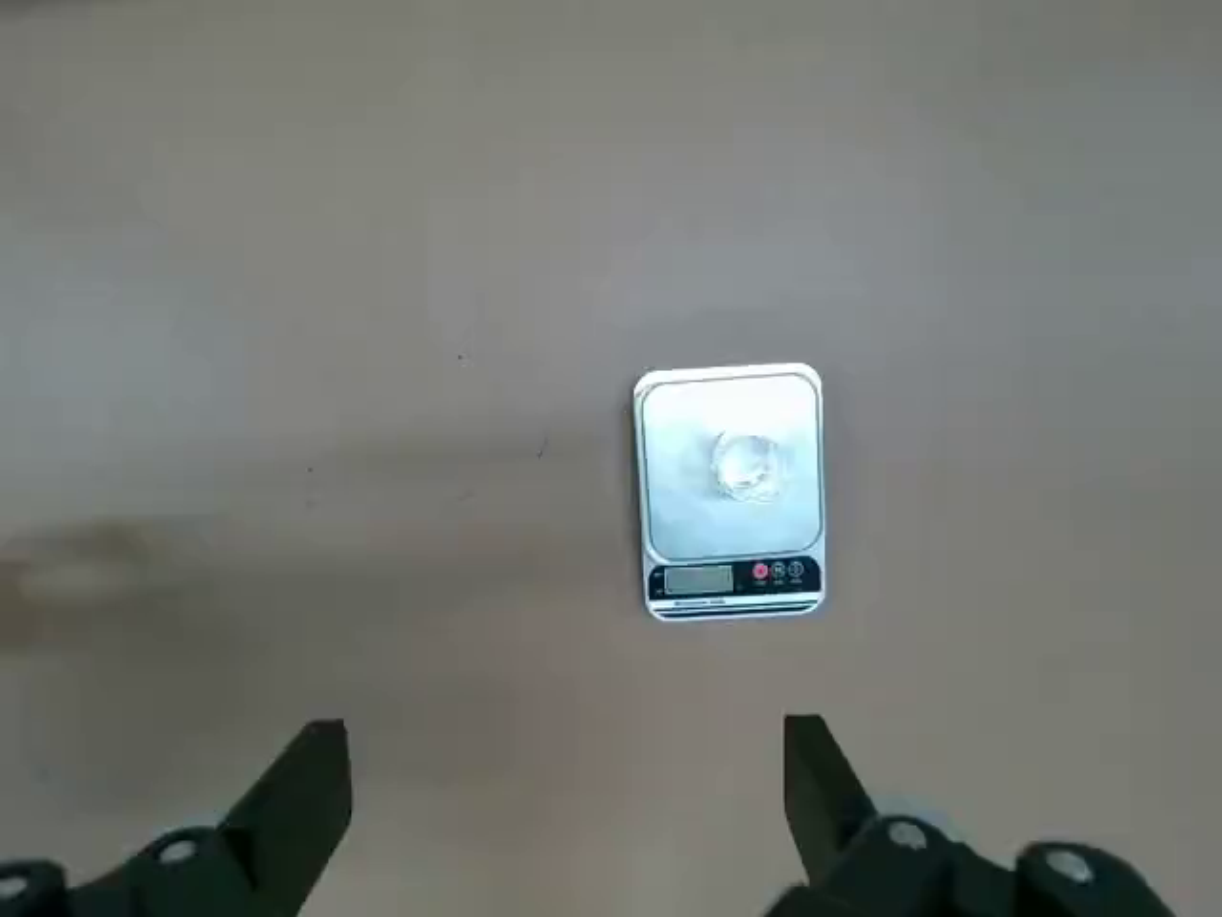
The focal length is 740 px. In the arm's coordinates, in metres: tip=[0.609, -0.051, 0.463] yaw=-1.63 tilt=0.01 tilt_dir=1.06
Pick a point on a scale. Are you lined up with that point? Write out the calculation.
Scale: pixel (728, 434)
Where the gripper would land: (608, 466)
Gap right in the image ≈ 0.093 m
Gap up in the image ≈ 0.028 m
Image right, in the arm's axes = (cos(yaw), sin(yaw)) = (cos(-1.63), sin(-1.63)) = (-0.059, -0.998)
Image up, in the arm's axes = (-sin(yaw), cos(yaw)) = (0.998, -0.059)
Move = gap right × image right + gap up × image up = 0.093 × (-0.059, -0.998) + 0.028 × (0.998, -0.059) = (0.022, -0.094) m
New position = tip + move = (0.609, -0.051) + (0.022, -0.094) = (0.631, -0.145) m
Length of the move = √(0.022² + (-0.094)²) = 0.097 m
Lined up (within 0.02 m)? 0.097 ≥ 0.02, so no
